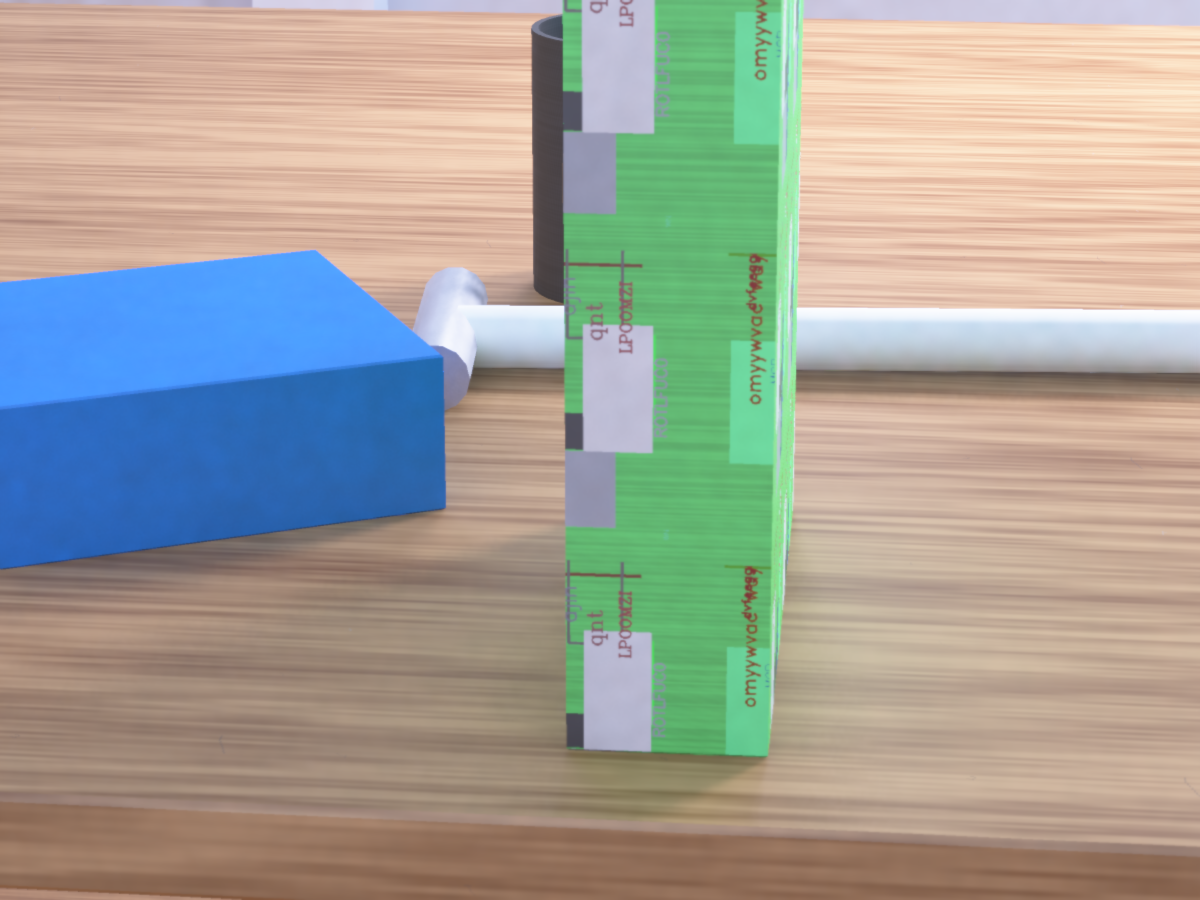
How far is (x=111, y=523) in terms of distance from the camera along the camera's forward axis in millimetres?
1043

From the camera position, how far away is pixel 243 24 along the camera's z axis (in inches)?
75.10

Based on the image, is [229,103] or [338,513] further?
[229,103]

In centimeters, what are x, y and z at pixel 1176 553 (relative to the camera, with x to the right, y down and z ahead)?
(19.4, 3.5, 104.8)

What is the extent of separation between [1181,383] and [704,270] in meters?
0.43

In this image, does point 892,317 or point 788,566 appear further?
point 892,317

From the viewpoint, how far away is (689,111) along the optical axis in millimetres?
833

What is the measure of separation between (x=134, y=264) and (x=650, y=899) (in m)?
0.61

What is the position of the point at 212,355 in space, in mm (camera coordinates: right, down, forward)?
(-133, -33, 1070)

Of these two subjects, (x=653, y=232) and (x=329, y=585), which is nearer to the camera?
(x=653, y=232)

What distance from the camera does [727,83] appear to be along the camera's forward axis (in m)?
0.83

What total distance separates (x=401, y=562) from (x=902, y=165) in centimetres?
59.6

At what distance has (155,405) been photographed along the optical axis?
3.399 ft

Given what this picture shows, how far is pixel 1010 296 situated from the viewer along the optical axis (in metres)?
1.34

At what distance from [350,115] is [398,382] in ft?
2.06

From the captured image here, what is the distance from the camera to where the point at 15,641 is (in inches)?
38.41

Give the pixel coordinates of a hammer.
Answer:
(837,337)

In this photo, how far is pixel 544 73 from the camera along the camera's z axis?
51.48 inches
